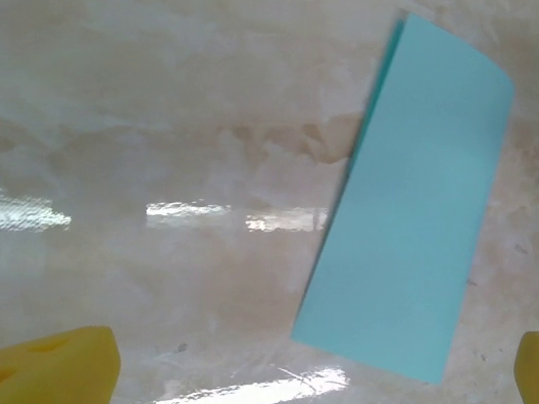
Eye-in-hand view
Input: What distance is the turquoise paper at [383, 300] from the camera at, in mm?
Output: 228 mm
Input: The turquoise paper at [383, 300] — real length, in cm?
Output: 20.7 cm
